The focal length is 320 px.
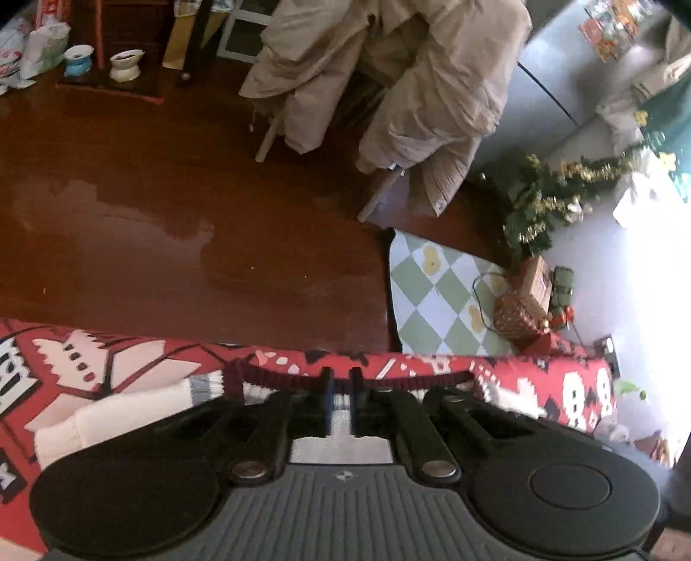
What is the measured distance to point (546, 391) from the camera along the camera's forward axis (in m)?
0.271

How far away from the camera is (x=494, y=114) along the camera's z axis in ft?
1.601

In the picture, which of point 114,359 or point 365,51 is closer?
point 114,359

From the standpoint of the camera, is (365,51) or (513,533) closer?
(513,533)

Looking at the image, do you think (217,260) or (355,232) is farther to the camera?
(355,232)

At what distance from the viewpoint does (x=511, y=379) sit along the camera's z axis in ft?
0.820

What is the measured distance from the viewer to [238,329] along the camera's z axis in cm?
67.8

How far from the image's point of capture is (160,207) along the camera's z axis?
689 millimetres

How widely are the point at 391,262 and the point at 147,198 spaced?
702 millimetres

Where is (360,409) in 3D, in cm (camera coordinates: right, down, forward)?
(0.5, 3.5, 10.0)

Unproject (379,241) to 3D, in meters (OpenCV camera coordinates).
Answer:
(0.104, -0.182, 0.969)

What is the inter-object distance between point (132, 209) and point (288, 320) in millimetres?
495

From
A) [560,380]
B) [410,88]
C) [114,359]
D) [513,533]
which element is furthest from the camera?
[410,88]

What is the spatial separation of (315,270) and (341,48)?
21.35 inches

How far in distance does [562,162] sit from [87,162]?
5.271 ft

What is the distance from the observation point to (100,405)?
0.348 feet

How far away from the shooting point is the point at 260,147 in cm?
89.1

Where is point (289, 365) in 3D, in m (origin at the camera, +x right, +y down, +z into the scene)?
(-0.030, 0.035, 0.169)

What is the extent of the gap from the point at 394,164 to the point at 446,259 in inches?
16.37

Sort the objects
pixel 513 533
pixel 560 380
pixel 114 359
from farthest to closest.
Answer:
pixel 560 380
pixel 114 359
pixel 513 533

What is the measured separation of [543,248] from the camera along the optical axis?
46.73 inches

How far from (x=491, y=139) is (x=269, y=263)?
1.024m

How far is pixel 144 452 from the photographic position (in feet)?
0.191
